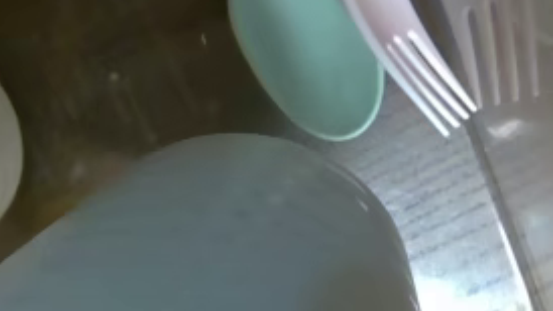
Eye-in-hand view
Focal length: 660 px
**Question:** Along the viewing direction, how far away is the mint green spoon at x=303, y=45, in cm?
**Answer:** 15.5

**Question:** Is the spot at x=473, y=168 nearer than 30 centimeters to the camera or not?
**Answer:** yes

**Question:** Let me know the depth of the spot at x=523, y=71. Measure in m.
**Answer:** 0.165

